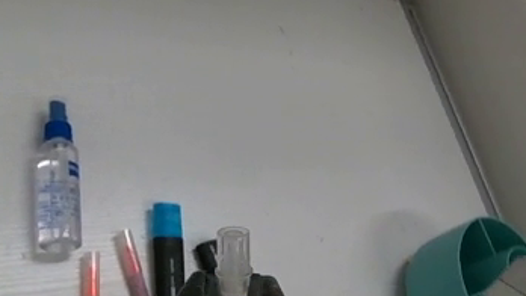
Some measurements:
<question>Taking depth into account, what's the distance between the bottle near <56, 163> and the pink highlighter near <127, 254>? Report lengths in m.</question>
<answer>0.093m</answer>
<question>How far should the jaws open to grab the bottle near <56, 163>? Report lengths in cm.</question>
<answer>3.7cm</answer>
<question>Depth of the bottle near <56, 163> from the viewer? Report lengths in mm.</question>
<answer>462mm</answer>
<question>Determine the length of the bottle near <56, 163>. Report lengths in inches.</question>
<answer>5.1in</answer>
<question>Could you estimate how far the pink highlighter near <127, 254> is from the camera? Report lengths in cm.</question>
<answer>49.1cm</answer>
